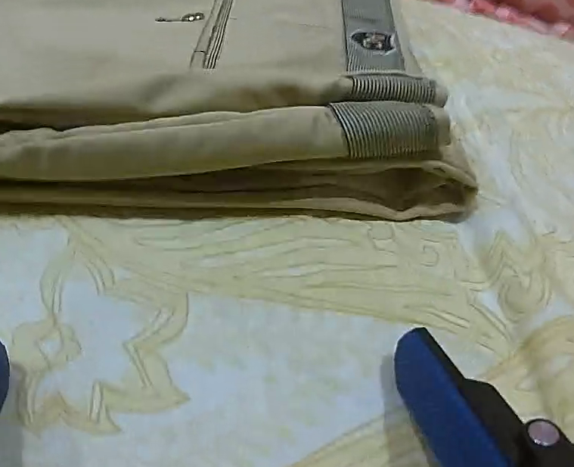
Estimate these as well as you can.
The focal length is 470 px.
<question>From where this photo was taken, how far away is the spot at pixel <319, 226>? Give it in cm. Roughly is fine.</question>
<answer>The spot at pixel <319, 226> sits about 15 cm away.</answer>
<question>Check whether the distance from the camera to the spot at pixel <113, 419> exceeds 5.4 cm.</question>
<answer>yes</answer>
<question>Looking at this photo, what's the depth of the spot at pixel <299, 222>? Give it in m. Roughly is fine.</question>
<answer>Maybe 0.15 m.</answer>
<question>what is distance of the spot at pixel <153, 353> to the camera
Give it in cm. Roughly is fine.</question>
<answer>Around 11 cm.</answer>
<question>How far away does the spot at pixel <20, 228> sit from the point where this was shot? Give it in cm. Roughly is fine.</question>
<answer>I'd estimate 13 cm.</answer>
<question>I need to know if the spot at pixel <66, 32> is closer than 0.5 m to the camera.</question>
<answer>yes</answer>
